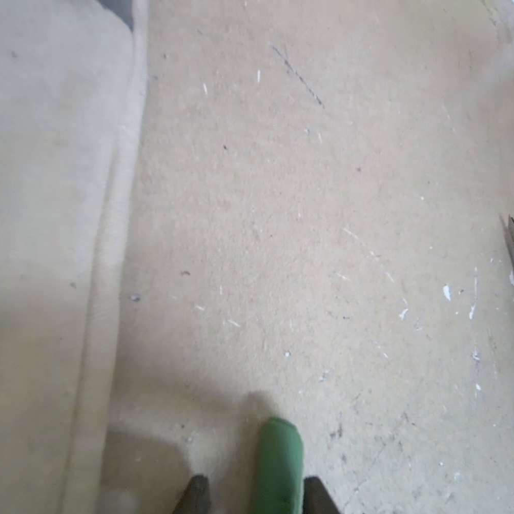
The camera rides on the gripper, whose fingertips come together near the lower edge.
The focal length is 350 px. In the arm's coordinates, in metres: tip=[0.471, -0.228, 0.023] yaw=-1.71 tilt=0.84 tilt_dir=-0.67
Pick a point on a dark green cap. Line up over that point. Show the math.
Dark green cap: pixel (278, 453)
Spot straight below the gripper: (238, 490)
Gap right in the picture ~ 0.009 m
Gap up in the picture ~ 0.011 m
Picture right, in the arm's axes = (cos(yaw), sin(yaw)) = (cos(-1.71), sin(-1.71)) = (-0.139, -0.990)
Picture up, in the arm's axes = (-sin(yaw), cos(yaw)) = (0.990, -0.139)
Move = gap right * picture right + gap up * picture up = 0.009 * (-0.139, -0.990) + 0.011 * (0.990, -0.139) = (0.010, -0.010) m
Target = tip + move = (0.471, -0.228) + (0.010, -0.010) = (0.481, -0.238) m
Length of the move = sqrt(0.010**2 + (-0.010)**2) = 0.014 m
Lined up already (within 0.02 m)? 0.014 < 0.02, so yes
